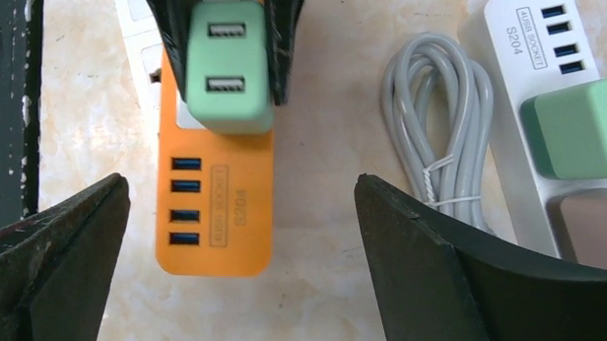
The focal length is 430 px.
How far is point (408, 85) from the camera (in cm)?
22.5
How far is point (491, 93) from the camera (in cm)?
21.8
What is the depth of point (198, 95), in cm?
13.3
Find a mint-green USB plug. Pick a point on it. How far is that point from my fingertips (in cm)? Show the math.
Where the fingertips would meet: pixel (244, 186), depth: about 14.9 cm
Mint-green USB plug: pixel (590, 121), depth: about 17.2 cm
Forward = object depth - fingertip depth = 17.2 - 14.9 = 2.3 cm
Right of the fingertips: about 14.1 cm
Down from the fingertips: about -2.3 cm
Total distance = sqrt(forward^2 + right^2 + down^2) = sqrt(2.3^2 + 14.1^2 + (-2.3)^2) = 14.5 cm
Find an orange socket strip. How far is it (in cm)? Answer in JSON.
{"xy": [216, 168], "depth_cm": 17.5}
